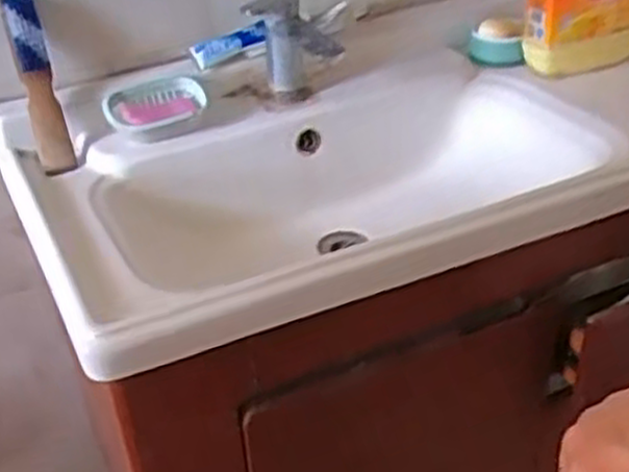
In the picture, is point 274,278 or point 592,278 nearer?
point 274,278

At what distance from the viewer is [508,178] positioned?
118.8 cm

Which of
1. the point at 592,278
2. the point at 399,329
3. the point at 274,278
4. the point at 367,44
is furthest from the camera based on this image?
the point at 367,44

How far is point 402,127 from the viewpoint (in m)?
1.14

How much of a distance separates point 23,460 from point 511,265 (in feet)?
2.59

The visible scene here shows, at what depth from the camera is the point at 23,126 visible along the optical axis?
39.21 inches

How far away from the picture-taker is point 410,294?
0.84m

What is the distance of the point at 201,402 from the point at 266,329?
0.10 m

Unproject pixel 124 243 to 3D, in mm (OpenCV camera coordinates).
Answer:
(-231, 9, 1000)

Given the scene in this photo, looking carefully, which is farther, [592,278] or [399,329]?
[592,278]

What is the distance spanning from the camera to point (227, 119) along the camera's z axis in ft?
3.46

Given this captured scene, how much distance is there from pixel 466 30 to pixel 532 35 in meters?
0.10

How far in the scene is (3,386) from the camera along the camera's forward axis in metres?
1.15

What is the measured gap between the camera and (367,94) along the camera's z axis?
1119mm

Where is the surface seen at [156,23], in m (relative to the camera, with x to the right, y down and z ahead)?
(-0.221, -0.295, 1.180)

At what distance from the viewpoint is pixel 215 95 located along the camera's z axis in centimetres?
110.9

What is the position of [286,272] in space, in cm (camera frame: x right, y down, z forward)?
(-2.6, 3.4, 76.7)

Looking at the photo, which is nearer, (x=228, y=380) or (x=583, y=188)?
(x=228, y=380)

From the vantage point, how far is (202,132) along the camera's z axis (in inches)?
41.03

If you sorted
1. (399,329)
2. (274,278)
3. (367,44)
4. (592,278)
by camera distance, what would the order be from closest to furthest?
1. (274,278)
2. (399,329)
3. (592,278)
4. (367,44)

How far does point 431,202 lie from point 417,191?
1.06 inches

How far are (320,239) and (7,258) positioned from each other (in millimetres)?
423

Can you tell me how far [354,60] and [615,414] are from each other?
85.3cm
